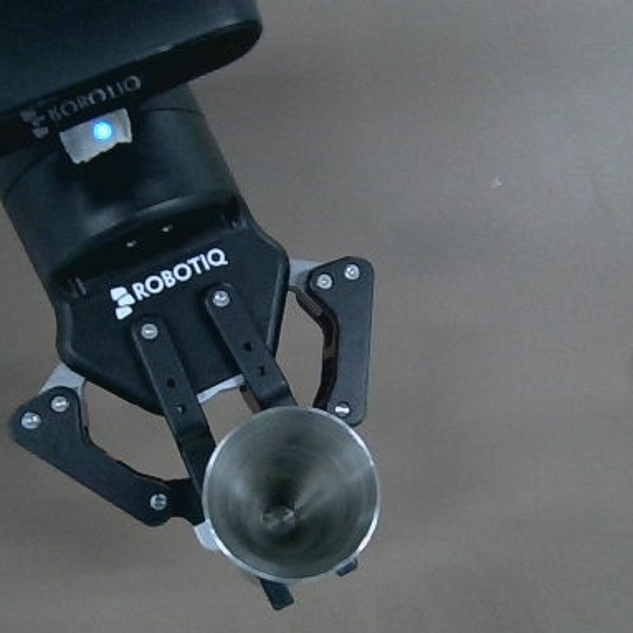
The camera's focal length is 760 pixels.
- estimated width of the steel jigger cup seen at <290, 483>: 5 centimeters.
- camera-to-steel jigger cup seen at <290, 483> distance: 25 centimeters.
